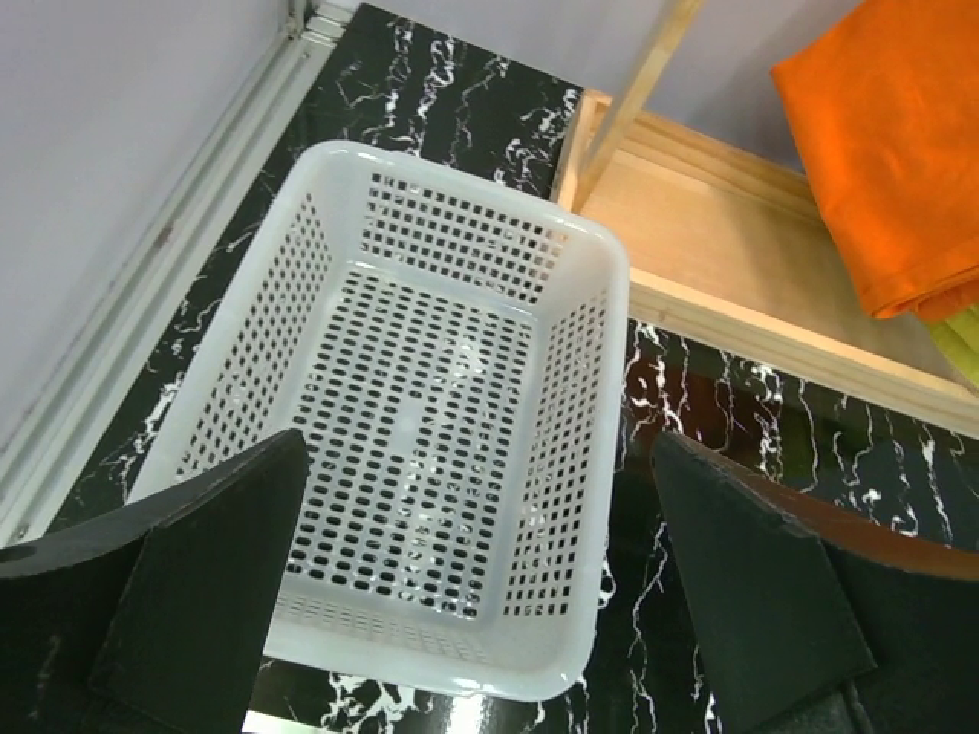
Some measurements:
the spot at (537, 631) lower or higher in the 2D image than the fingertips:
Lower.
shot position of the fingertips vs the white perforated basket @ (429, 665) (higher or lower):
Higher.
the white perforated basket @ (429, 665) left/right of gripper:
Left.
